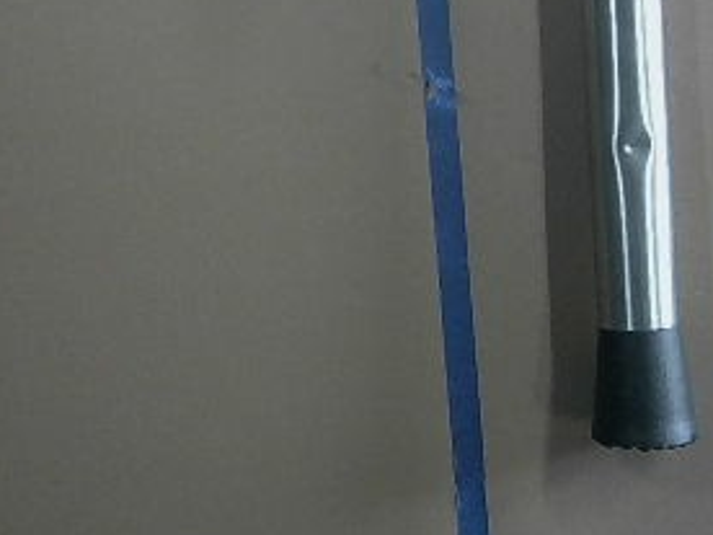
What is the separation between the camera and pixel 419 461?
38.5 centimetres

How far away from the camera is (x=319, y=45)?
37.2 cm

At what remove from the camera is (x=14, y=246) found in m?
0.387

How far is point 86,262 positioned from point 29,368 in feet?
0.124

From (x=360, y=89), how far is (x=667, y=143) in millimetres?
96

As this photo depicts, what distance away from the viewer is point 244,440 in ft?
1.274

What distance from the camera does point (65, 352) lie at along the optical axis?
15.33 inches

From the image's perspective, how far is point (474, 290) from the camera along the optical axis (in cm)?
37.7

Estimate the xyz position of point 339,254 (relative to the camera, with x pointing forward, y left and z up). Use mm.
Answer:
(379, 5, 4)

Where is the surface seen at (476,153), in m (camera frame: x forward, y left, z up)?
(0.372, -0.037, 0.035)

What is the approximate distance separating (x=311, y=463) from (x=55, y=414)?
81mm

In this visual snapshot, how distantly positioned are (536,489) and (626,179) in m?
0.103

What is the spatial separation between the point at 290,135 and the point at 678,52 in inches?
4.87

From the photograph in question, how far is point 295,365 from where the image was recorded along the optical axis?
0.384 metres

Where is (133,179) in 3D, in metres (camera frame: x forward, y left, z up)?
(0.381, 0.069, 0.028)

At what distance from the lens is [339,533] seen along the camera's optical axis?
390 millimetres

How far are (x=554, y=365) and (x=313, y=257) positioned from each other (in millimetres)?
83

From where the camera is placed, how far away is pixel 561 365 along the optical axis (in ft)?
1.240

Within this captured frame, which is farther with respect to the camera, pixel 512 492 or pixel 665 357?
pixel 512 492
